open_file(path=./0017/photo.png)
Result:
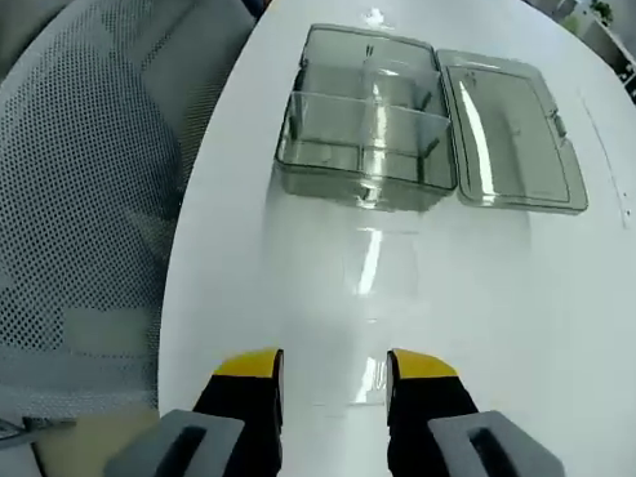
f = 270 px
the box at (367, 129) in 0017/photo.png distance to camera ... 19 centimeters
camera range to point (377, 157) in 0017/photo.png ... 21 centimeters
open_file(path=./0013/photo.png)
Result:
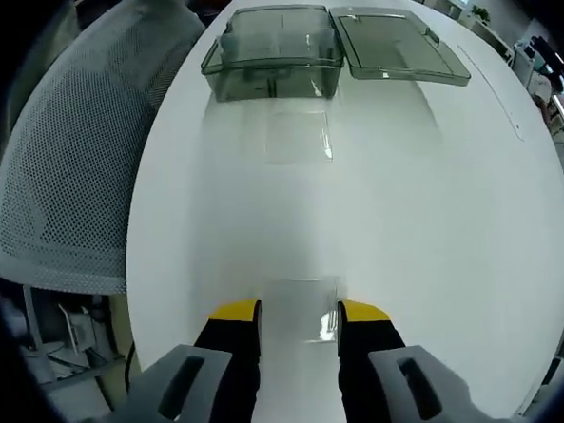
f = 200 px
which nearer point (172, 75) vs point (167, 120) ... Point (167, 120)
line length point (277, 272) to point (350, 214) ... 7 centimeters
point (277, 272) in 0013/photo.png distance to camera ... 13 centimeters
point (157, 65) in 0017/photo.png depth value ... 18 centimeters
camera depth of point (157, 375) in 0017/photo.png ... 17 centimeters
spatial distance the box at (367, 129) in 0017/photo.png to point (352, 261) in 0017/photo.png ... 10 centimeters
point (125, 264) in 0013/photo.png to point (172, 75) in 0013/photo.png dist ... 25 centimeters
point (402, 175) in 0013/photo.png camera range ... 14 centimeters
